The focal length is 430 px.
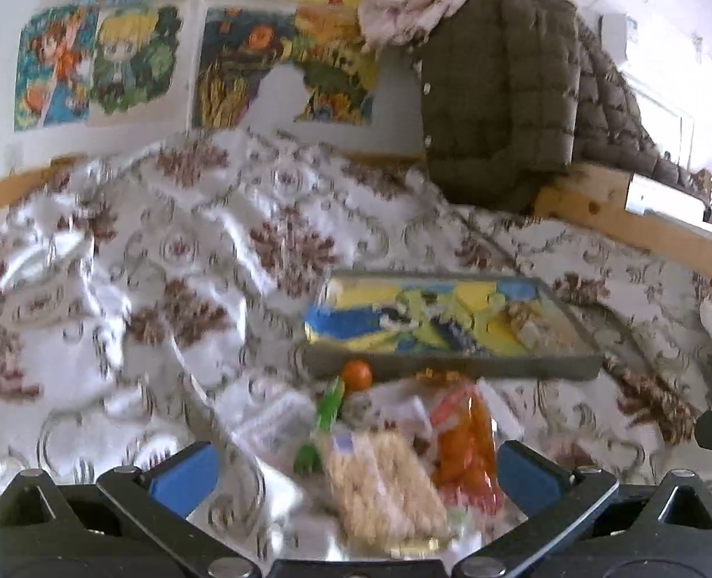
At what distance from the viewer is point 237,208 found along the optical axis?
73.6cm

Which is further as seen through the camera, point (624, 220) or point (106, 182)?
point (106, 182)

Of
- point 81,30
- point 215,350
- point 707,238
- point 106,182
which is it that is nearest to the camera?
point 215,350

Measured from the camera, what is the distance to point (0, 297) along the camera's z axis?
397 mm

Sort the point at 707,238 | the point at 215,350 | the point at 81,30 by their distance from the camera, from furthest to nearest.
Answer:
the point at 81,30, the point at 707,238, the point at 215,350

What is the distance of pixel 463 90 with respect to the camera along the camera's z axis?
3.101 feet

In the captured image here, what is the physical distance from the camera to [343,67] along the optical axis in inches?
46.81

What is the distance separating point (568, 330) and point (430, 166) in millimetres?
662

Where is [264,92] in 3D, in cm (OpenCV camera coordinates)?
(-26.2, -58.0, 114.7)

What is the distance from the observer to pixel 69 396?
11.61 inches

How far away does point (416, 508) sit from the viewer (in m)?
0.270

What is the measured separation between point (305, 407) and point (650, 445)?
1.142 ft

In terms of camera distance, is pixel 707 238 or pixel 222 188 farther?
pixel 222 188

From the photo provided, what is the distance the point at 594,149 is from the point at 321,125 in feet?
2.525

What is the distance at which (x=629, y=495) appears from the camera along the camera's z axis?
0.237 feet

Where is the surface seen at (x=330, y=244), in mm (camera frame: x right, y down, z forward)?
(-45, -79, 756)

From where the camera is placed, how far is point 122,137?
104.6cm

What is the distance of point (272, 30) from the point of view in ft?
3.550

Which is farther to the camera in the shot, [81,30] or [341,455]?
[81,30]

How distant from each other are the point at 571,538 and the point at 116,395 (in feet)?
1.153

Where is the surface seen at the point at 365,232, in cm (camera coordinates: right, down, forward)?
(1.8, -10.6, 79.9)

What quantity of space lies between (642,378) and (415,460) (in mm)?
345

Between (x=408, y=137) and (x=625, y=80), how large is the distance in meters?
0.710
